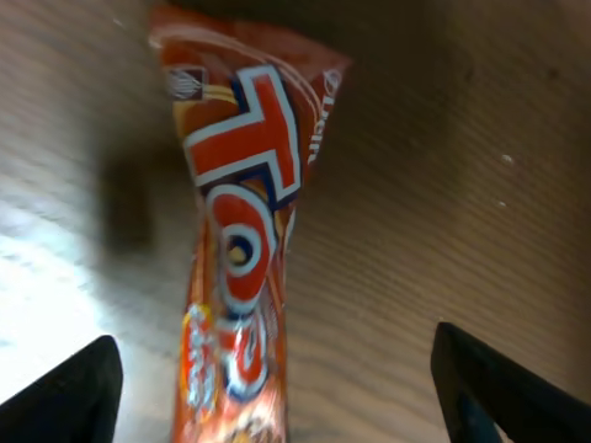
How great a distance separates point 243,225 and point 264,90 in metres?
0.03

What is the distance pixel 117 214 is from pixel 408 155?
0.327 feet

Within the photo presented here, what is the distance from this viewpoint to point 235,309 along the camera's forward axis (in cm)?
10.1

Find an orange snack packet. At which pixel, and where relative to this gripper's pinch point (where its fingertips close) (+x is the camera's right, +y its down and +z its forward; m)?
(240, 246), offset (-0.006, -0.028, 0.002)

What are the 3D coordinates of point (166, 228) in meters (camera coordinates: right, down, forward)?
(-0.040, 0.002, 0.122)

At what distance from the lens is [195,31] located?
0.09m

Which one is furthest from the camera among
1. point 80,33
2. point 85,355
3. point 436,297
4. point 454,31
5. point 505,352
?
point 505,352

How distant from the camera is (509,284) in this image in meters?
0.17

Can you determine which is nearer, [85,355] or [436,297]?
[85,355]

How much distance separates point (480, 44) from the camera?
144 mm

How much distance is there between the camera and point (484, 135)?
153 millimetres

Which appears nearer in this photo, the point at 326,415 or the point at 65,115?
the point at 65,115

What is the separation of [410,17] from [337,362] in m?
0.12

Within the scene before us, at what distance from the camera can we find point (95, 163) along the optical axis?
4.36 inches

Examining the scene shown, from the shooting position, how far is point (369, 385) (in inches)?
6.41

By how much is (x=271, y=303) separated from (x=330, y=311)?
0.125ft

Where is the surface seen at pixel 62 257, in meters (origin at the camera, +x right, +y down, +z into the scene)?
(-0.069, 0.011, 0.113)

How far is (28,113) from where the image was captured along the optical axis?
0.336 feet
